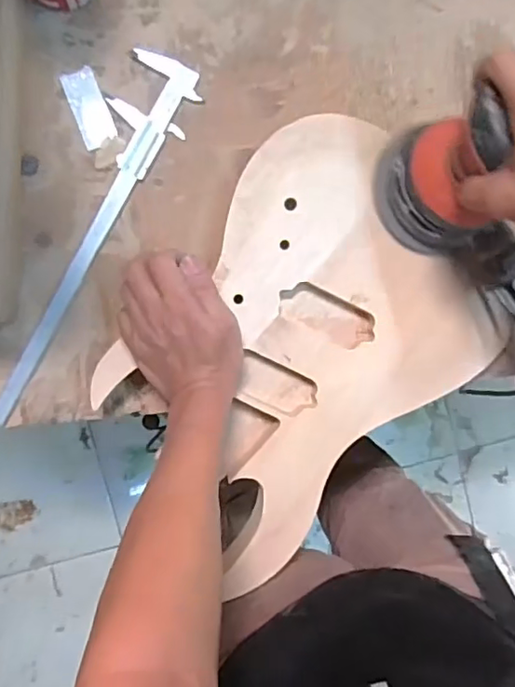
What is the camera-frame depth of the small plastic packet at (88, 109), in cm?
54.9
